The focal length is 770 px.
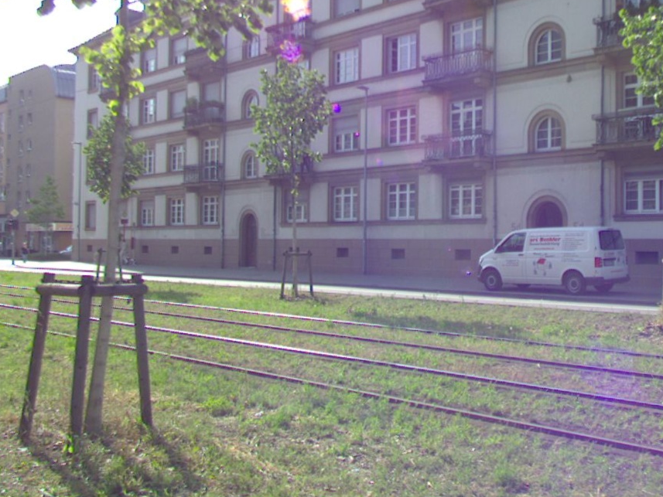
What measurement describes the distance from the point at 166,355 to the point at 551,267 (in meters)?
13.3

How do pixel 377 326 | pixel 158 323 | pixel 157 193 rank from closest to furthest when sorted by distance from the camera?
pixel 377 326
pixel 158 323
pixel 157 193

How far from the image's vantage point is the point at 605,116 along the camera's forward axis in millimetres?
25536

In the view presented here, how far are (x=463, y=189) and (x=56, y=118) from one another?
61674 mm

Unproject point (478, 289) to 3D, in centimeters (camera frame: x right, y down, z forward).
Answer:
(475, 129, 2449)

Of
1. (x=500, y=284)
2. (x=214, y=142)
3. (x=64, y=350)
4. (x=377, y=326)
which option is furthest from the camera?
(x=214, y=142)

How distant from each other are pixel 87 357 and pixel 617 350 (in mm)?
8356

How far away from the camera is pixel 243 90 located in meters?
42.1

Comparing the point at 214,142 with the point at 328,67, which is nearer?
the point at 328,67

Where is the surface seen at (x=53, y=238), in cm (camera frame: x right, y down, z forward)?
(-2520, -102, 7423)

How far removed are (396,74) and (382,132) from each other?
2.56 meters

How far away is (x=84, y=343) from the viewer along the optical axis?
571 inches

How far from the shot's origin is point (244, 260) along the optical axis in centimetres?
4228

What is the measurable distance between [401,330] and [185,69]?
33.0 m

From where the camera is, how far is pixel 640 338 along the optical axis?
480 inches

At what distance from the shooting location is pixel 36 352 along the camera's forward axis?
1300 centimetres

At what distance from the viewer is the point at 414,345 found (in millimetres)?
13067

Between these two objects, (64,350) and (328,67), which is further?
(328,67)

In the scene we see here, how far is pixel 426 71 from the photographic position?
31712mm

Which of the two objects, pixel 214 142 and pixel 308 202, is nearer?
pixel 308 202

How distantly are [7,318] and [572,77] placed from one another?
19.3m

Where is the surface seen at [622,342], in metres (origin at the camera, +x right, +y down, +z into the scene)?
(4.64, 1.46, 11.96)

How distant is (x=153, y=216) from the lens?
1944 inches
